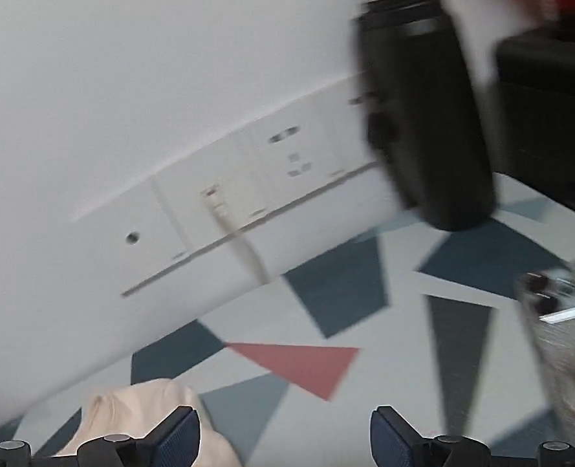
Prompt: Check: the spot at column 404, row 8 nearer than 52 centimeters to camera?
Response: yes

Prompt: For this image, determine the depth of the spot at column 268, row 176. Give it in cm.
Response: 47.7

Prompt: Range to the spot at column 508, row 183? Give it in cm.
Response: 48.3

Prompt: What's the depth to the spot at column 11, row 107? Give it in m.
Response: 0.386

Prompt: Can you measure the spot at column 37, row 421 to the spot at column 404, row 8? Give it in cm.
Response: 54.0

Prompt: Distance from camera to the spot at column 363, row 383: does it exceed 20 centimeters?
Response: yes

